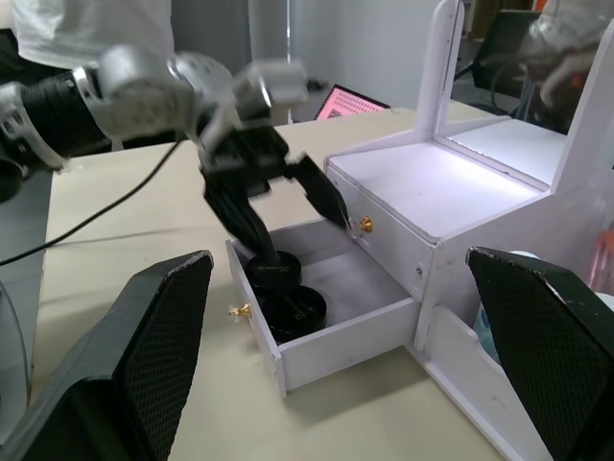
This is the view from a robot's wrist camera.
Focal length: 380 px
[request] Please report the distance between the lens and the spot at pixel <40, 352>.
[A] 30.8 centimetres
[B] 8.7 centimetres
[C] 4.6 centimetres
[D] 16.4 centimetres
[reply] [A]
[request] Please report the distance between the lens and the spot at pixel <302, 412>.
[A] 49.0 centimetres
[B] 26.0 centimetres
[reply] [B]
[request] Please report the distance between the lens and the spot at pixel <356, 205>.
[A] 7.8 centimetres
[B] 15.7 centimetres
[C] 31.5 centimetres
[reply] [C]
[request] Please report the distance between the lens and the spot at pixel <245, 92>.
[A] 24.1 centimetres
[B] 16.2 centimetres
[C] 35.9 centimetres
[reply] [A]
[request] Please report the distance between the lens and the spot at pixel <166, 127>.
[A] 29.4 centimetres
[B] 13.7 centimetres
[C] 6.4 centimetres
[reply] [A]
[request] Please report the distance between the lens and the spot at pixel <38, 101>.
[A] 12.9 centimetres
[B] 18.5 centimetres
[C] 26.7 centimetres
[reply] [C]
